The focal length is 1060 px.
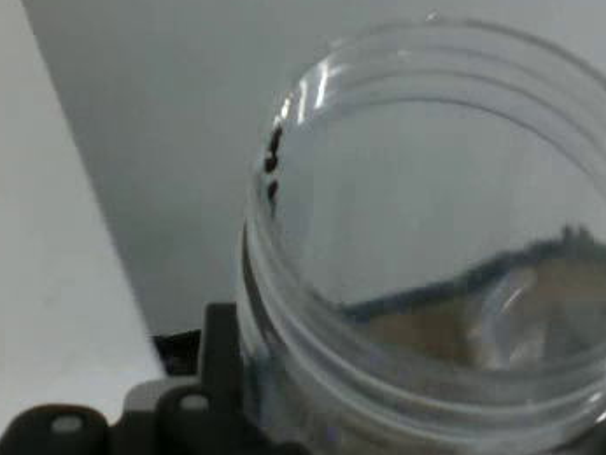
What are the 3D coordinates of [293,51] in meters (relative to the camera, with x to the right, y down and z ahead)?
(-0.010, -0.189, 1.137)

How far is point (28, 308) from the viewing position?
0.756 meters

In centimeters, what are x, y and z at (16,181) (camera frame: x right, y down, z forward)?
(-21.4, -3.5, 78.1)

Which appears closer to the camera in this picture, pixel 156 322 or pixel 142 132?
pixel 142 132

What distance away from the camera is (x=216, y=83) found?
3.829ft

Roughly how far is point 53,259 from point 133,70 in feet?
1.391

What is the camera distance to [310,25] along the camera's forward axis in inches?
44.06

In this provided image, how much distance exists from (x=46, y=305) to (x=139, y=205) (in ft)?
1.618

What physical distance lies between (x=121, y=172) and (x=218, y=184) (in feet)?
0.386

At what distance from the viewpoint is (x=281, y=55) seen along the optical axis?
3.742 ft

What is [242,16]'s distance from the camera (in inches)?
44.34

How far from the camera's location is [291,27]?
112.4 cm

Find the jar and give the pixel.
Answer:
(458, 319)

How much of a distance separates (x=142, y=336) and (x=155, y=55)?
1.270ft

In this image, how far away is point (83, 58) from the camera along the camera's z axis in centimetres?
117.8

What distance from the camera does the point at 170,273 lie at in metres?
1.303
